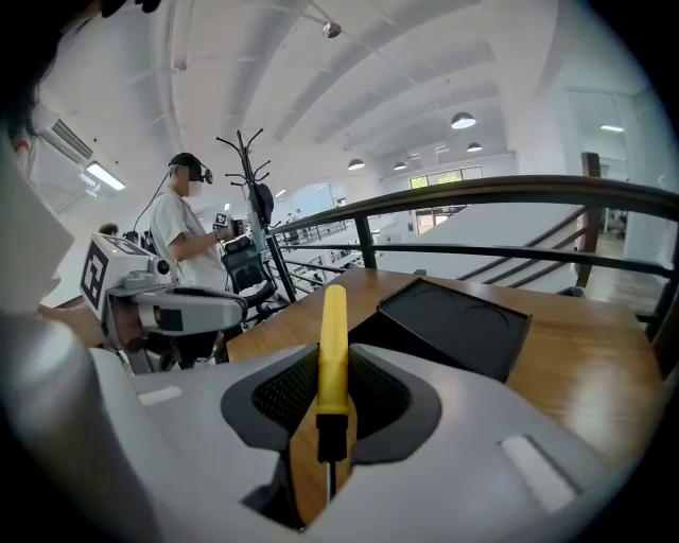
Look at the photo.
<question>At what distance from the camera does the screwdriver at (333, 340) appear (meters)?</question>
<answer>0.10 m</answer>
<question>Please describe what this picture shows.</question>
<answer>A gripper holds a yellow-handled screwdriver above a wooden table with a black tray, while a person wearing a headset stands beside a coat rack near a railing in a bright, white-walled interior.</answer>
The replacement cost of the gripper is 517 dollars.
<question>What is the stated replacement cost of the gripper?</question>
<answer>The stated replacement cost of the gripper is 517 dollars.</answer>
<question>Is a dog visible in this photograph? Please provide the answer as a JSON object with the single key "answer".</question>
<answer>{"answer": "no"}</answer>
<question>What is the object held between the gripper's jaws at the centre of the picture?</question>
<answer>A screwdriver.</answer>
